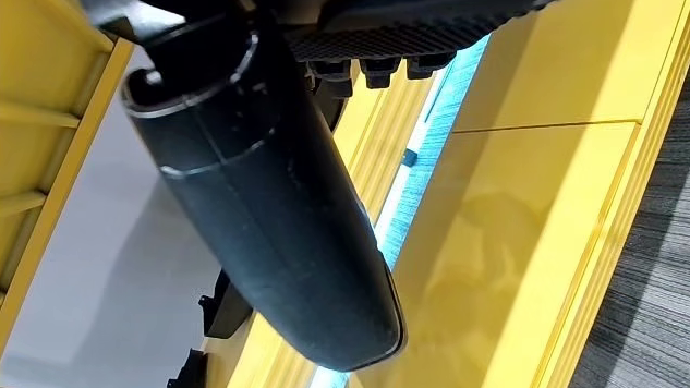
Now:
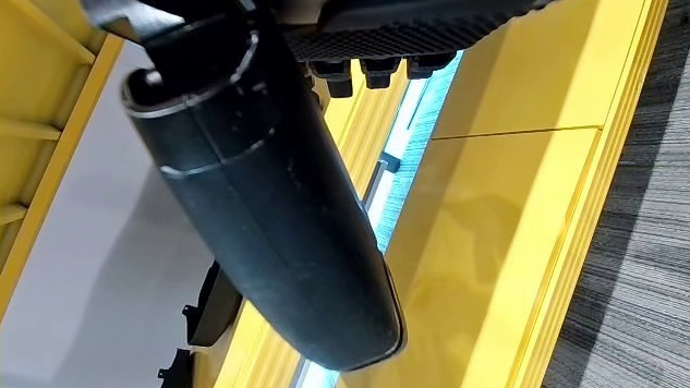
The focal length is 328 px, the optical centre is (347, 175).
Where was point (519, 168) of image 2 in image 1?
[548, 163]
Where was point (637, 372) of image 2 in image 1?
[667, 379]
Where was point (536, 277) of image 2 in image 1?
[566, 278]
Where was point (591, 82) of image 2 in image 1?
[629, 72]
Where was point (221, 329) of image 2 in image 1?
[239, 321]
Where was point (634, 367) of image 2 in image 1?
[664, 374]
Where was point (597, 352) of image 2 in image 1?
[625, 357]
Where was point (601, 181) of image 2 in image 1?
[638, 178]
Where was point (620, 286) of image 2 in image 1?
[652, 289]
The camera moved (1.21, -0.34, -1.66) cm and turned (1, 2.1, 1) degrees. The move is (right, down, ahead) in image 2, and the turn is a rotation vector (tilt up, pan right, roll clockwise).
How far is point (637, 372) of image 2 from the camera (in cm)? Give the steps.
In image 1: (667, 379)
Lens distortion: too large to triangulate
Depth ~ 54.3 cm
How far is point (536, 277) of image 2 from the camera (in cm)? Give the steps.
In image 1: (566, 278)
Lens distortion: small
Corrected for the turn = (566, 278) rotated by (-1, -2.1, -1) degrees = (552, 278)
Disparity in x = 552 - 536 = 16 px
Pixels from centre = 552 - 347 = 205 px
Depth = (focal length * move right - pixels from centre * move ahead) / disparity = (328 * 1.21 - 205 * (-1.66)) / 16 = (396.88 - (-340.3)) / 16 = 737.18 / 16 = 46.1 cm
